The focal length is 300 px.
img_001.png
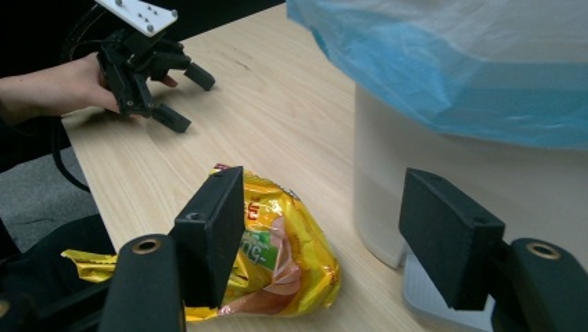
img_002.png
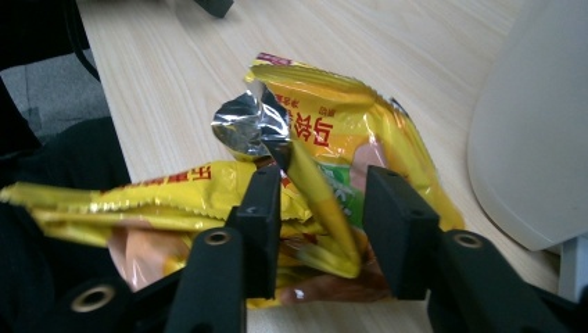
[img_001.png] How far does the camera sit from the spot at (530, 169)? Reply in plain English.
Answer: Maybe 11.5 cm.
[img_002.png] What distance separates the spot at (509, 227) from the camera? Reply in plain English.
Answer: Roughly 14.3 cm.
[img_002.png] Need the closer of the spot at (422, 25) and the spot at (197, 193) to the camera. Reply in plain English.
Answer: the spot at (197, 193)
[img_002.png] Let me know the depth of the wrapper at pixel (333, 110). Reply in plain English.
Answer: That's 13.8 cm.
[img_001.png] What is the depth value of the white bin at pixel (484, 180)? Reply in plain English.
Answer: 12.8 cm, roughly.
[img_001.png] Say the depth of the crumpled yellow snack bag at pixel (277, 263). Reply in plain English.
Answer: About 19.0 cm from the camera.
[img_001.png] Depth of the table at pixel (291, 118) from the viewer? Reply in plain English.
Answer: 37.9 cm from the camera.
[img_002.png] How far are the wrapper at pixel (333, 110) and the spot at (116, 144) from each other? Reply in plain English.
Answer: They're about 26.3 cm apart.
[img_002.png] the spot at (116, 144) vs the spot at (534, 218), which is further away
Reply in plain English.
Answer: Looks like the spot at (116, 144).
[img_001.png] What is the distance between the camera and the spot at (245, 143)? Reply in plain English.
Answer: I'd say 35.3 cm.
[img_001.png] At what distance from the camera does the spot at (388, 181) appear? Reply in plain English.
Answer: I'd estimate 16.2 cm.
